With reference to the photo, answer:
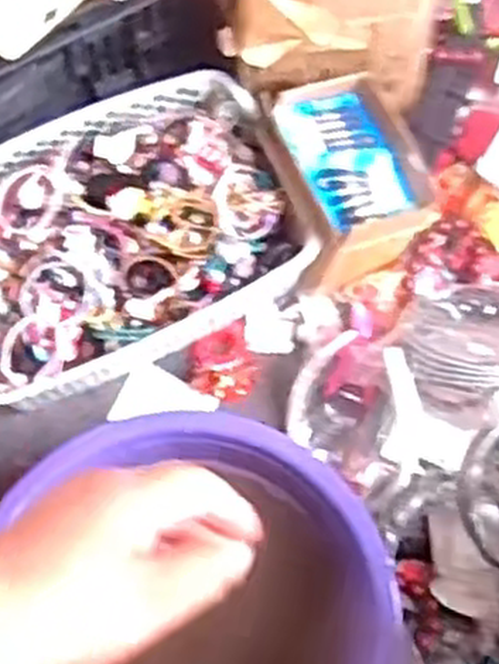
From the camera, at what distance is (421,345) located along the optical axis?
739 mm

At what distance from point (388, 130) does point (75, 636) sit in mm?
554

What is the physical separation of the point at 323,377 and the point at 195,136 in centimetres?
22.4

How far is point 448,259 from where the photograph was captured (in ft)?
2.725

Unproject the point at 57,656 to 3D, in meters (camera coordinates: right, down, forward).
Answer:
(-0.062, 0.105, 0.325)

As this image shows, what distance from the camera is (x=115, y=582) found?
336 millimetres

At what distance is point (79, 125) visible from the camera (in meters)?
0.809

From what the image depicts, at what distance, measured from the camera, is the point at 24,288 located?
2.440 feet

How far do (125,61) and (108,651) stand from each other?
597 millimetres

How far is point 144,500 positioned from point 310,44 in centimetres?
45.9

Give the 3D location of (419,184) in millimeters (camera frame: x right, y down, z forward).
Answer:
(135, -117, 772)

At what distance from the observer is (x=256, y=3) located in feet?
2.233

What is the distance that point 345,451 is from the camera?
803 mm

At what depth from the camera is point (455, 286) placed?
81.1 centimetres

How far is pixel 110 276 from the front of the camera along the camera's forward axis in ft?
2.445

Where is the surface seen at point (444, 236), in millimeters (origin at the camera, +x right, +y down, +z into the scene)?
(166, -81, 826)
